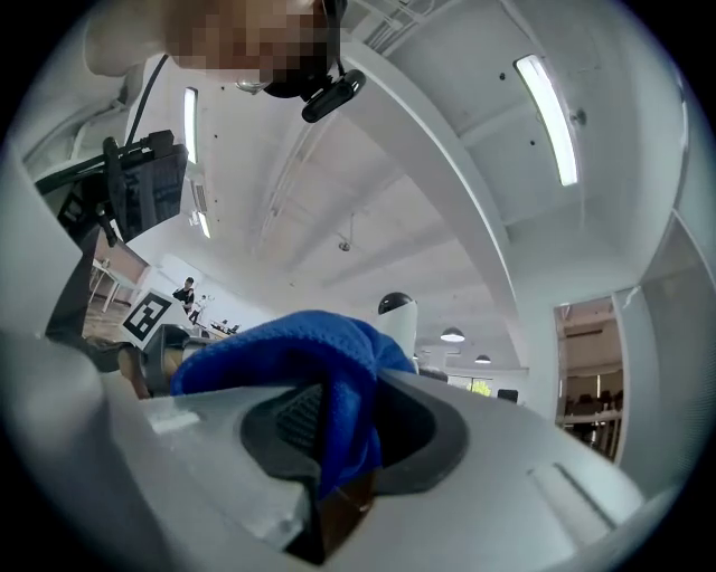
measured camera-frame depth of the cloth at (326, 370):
0.08m
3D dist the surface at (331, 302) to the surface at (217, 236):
4.24m
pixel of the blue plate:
Not in this picture
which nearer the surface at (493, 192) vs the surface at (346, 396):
The surface at (346, 396)
